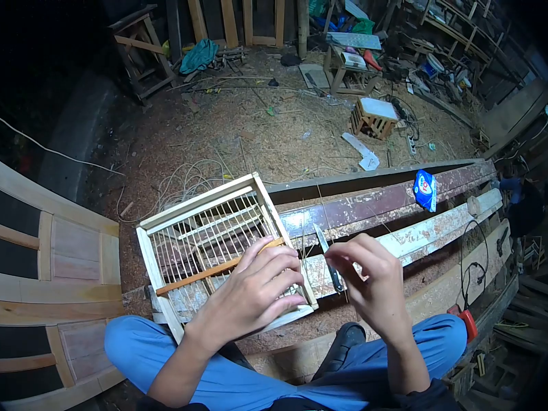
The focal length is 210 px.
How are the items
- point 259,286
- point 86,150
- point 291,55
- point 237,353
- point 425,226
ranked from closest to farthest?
point 259,286
point 237,353
point 425,226
point 86,150
point 291,55

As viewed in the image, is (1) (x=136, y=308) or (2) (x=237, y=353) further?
(1) (x=136, y=308)

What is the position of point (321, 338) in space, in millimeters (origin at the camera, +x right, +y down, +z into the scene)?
(161, 425, 565)

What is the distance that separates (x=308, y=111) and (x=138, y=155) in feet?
4.520

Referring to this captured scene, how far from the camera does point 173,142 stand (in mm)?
1401

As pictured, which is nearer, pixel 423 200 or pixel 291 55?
pixel 423 200

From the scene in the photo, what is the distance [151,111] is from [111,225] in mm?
1084

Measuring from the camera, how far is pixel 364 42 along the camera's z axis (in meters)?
1.649

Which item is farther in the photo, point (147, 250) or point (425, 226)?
point (425, 226)

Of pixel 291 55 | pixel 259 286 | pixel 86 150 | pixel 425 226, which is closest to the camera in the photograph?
pixel 259 286

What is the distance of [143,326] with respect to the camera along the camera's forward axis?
0.877 ft

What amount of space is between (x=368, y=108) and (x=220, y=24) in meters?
1.774

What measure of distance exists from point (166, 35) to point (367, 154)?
7.876 ft

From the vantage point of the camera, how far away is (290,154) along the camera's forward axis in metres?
1.389

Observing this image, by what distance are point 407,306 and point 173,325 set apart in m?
0.750

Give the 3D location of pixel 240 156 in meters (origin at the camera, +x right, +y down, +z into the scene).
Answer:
(-0.221, -0.324, 1.360)

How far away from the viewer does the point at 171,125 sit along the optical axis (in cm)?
145.3

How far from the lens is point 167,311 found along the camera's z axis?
0.828 ft

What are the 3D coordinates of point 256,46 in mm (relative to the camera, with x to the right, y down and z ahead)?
(-152, -1672, 1741)

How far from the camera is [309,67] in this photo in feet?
5.589

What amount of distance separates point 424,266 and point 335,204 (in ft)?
2.835

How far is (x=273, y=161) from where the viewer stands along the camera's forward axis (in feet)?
4.435

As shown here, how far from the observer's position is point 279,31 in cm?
167.6
